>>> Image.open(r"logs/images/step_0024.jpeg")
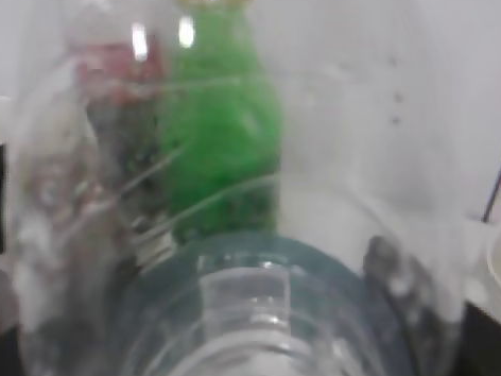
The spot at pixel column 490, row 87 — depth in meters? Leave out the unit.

0.330

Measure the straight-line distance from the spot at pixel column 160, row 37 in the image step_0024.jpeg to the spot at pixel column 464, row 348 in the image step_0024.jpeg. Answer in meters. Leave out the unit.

0.312

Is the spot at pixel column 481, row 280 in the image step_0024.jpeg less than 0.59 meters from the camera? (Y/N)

Y

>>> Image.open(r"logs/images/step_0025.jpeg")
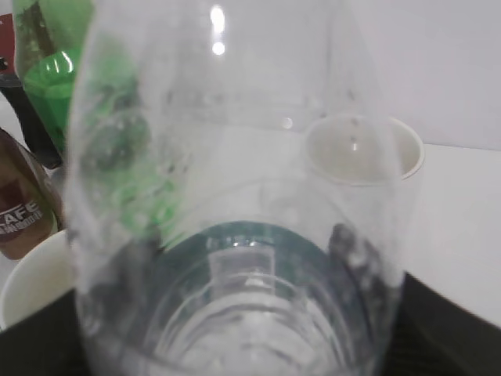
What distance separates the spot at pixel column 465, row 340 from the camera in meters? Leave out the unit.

0.062

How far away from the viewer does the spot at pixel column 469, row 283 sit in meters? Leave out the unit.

0.270

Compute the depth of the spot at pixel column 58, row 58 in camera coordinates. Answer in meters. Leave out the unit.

0.206

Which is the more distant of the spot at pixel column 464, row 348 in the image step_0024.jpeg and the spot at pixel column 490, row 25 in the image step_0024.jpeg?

spot at pixel column 490, row 25 in the image step_0024.jpeg

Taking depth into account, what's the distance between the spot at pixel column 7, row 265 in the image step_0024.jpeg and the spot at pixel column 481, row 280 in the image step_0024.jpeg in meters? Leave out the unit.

0.309

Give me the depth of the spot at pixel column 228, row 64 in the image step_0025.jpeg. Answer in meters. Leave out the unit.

0.342

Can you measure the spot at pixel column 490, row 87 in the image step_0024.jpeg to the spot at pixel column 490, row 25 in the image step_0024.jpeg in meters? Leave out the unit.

0.041

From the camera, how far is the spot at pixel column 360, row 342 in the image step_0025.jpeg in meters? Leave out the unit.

0.096

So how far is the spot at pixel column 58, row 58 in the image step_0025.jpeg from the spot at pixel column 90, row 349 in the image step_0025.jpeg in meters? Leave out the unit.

0.180

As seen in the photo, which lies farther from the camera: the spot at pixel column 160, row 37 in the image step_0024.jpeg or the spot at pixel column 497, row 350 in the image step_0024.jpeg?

spot at pixel column 160, row 37 in the image step_0024.jpeg

